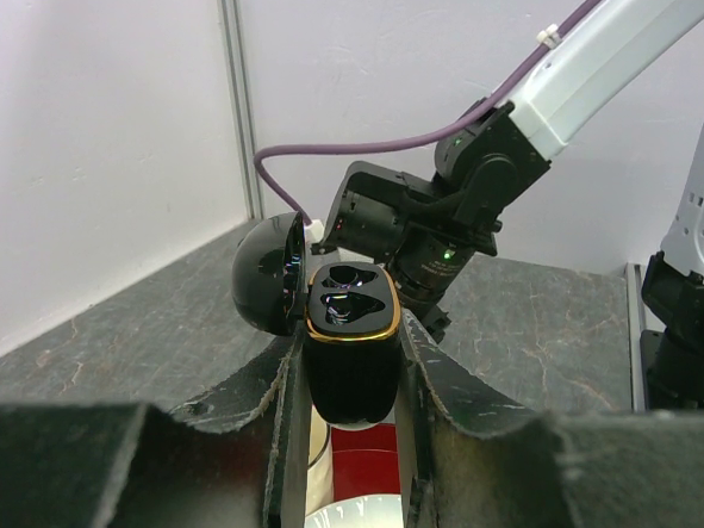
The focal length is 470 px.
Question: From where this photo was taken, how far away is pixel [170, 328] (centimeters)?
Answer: From the viewpoint of this photo, pixel [170, 328] is 63 centimeters away.

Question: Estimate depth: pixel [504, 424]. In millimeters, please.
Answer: Seen from the camera, pixel [504, 424] lies at a depth of 65 millimeters.

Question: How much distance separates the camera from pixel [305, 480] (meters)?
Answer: The estimated depth of pixel [305, 480] from the camera is 0.11 meters.

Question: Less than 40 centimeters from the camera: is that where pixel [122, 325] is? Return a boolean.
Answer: false

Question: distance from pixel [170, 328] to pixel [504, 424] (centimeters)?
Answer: The distance separating pixel [170, 328] and pixel [504, 424] is roughly 62 centimeters.

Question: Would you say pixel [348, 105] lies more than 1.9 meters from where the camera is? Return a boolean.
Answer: false

